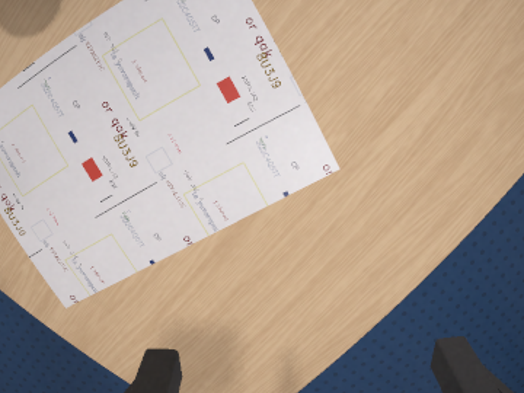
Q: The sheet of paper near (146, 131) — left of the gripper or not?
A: Yes.
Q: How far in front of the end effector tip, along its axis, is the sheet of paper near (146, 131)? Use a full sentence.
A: The approach depth from the fingertips to the sheet of paper near (146, 131) is about 26.6cm.
